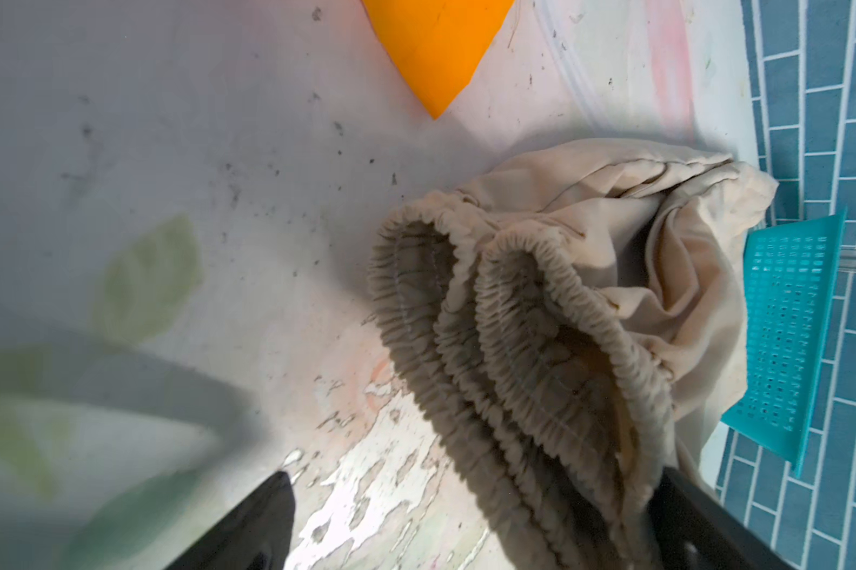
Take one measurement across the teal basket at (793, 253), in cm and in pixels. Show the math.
Real span ≈ 31.5 cm
Opposite edges: (765, 447), (796, 222)
Span in pixels = √((796 − 765)² + (447 − 222)²) = 227 px
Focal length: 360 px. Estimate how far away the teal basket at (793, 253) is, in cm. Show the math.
Depth = focal length × real span / span in pixels = 360 × 31.5 / 227 = 50.0 cm
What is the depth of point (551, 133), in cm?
18.6
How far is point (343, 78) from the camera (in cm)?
10.8
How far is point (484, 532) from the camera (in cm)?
19.0
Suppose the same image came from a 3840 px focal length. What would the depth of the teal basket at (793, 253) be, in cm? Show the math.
Depth = focal length × real span / span in pixels = 3840 × 31.5 / 227 = 532.9 cm
